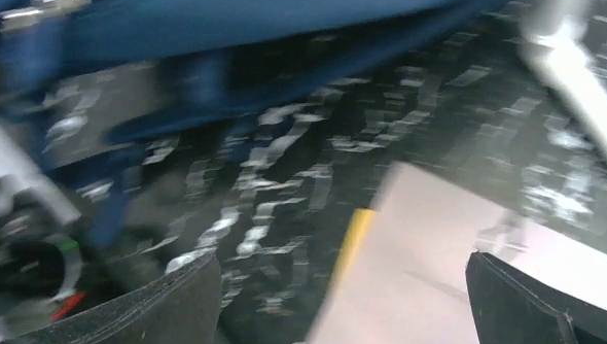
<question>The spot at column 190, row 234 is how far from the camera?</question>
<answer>43.9 centimetres</answer>
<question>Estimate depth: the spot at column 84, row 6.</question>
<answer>24.4 centimetres</answer>
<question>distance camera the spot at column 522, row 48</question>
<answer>36.1 centimetres</answer>
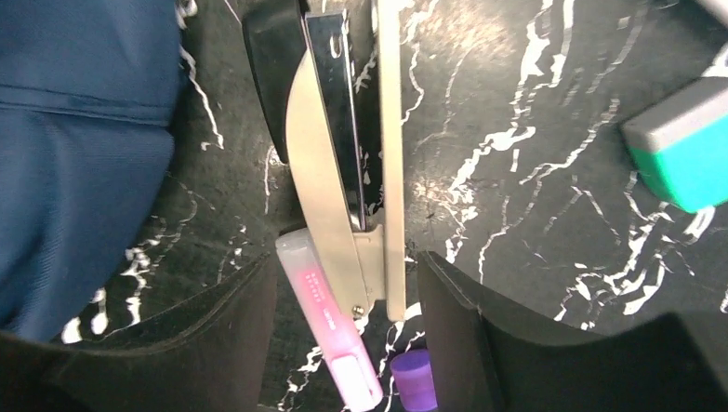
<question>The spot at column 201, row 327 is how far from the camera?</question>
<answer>7.7 centimetres</answer>
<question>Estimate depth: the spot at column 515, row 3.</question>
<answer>17.5 centimetres</answer>
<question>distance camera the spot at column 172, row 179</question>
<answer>19.8 centimetres</answer>
